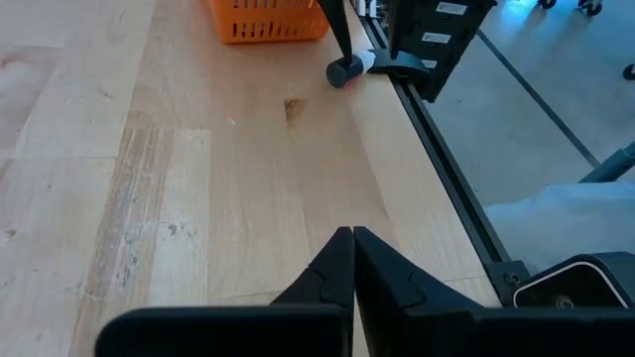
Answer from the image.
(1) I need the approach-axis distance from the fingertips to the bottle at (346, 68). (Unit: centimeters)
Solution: Roughly 15.3 cm.
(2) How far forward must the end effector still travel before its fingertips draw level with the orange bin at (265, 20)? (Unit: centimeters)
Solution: About 17.4 cm, forward only.
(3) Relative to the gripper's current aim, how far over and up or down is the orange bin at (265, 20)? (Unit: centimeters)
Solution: About 5.2 cm left and 8.8 cm up.
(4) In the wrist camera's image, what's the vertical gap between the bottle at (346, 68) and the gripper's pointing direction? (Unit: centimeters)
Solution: 5.3 cm up in the wrist view.
